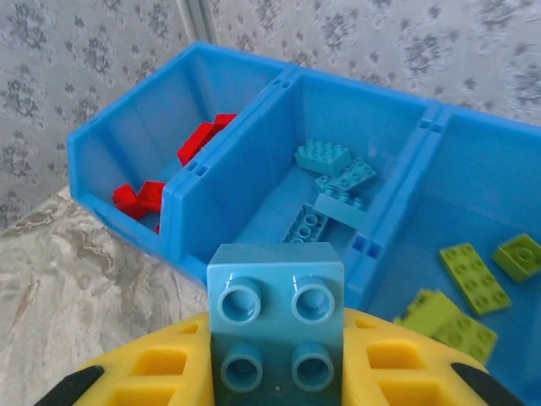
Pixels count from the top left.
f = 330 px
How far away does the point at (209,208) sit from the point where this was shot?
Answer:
30.1 cm.
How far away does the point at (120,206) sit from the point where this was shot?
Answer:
37.2 cm.
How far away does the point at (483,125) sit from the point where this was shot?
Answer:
28.1 cm.
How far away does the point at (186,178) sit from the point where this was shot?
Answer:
27.6 cm.
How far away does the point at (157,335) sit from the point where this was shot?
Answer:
7.6 cm.
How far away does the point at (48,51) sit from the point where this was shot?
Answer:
41.8 cm.
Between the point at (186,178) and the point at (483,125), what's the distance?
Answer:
25.7 cm.
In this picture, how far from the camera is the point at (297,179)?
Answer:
40.5 cm.
